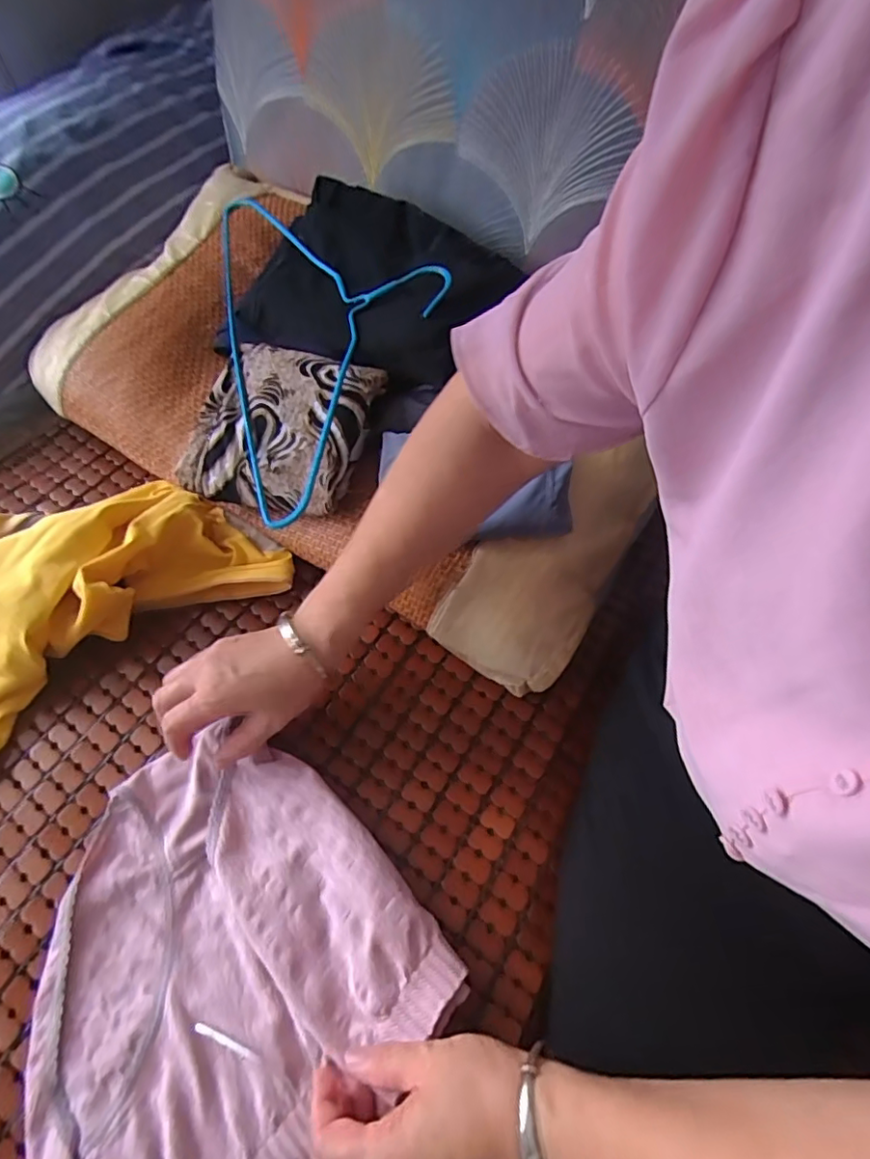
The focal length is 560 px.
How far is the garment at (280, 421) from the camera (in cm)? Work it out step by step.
Edges: (307, 353), (250, 508)
Actual size: about 14.8 cm
Size in the image = sqrt((307 - 250)^2 + (508 - 353)^2) = 165 px
Distance = focal length * actual size / size in the image = 560 * 14.8 / 165 = 50.2 cm
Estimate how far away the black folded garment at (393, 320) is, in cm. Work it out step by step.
Edges: (265, 265), (453, 374)
Actual size: about 20.9 cm
Size in the image = sqrt((453 - 265)^2 + (374 - 265)^2) = 217 px
Distance = focal length * actual size / size in the image = 560 * 20.9 / 217 = 53.9 cm
